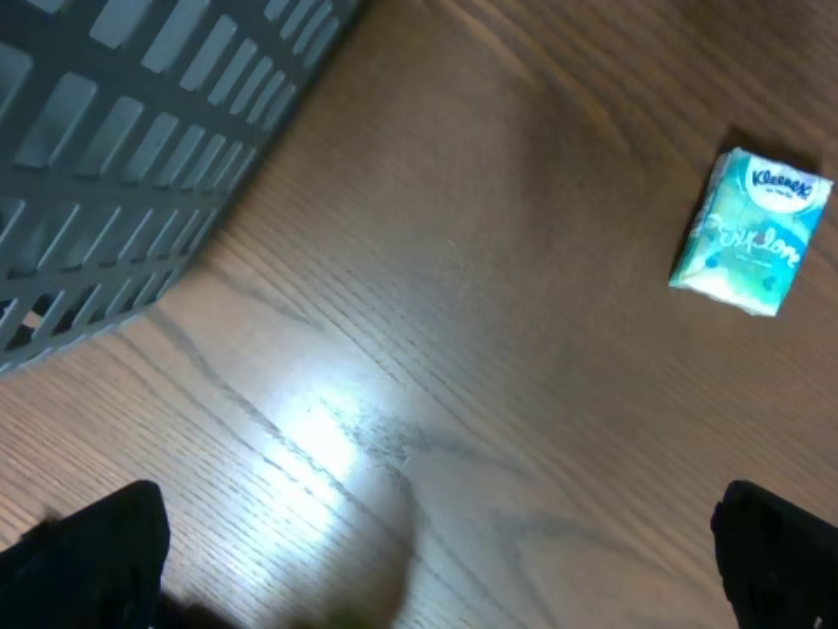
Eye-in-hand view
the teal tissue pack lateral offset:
6.5 inches right
